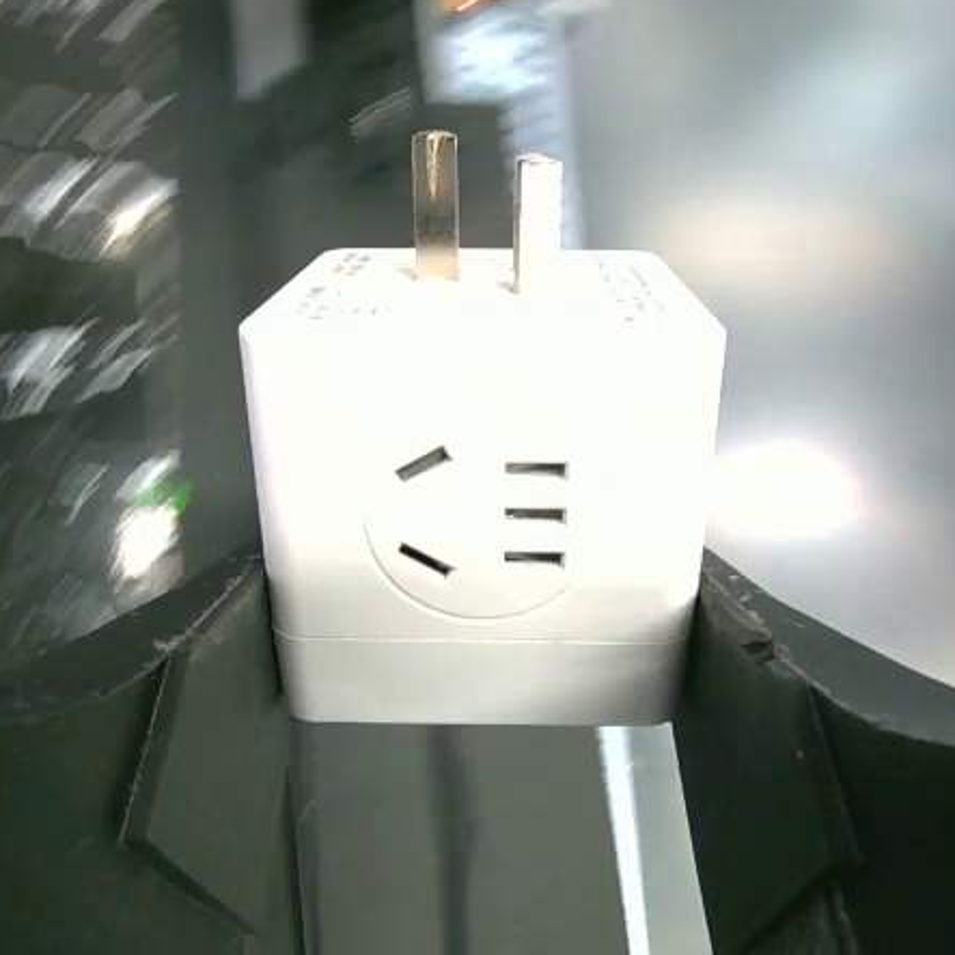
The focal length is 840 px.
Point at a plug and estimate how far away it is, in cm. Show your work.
Location: (483, 425)
Opposite edges: (251, 427), (714, 427)
Size in the image = 714 - 251 = 463 px
Physical size ≈ 5.7 cm
Depth = focal length · physical size / size in the image = 840 · 5.7 / 463 = 10.3 cm
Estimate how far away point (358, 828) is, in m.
0.31
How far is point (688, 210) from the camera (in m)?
0.42
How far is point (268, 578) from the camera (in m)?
0.12
